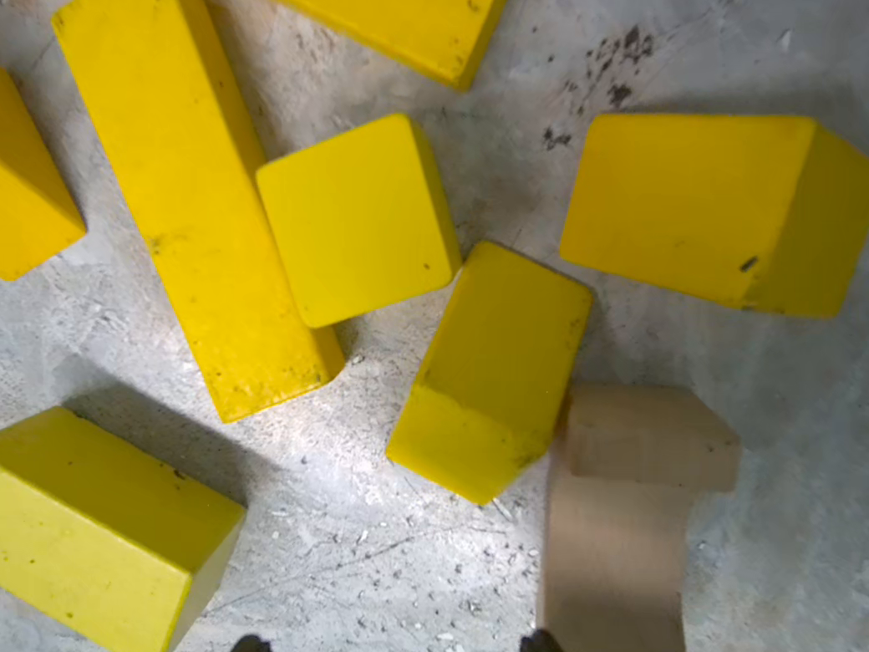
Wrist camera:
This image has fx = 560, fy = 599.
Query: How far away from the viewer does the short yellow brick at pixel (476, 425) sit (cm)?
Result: About 10.9 cm.
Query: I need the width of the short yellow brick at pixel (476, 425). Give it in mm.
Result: 28 mm or so.
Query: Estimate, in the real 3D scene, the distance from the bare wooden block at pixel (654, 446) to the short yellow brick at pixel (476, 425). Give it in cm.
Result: ~3.2 cm
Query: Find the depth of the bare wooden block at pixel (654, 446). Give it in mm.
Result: Maybe 102 mm.
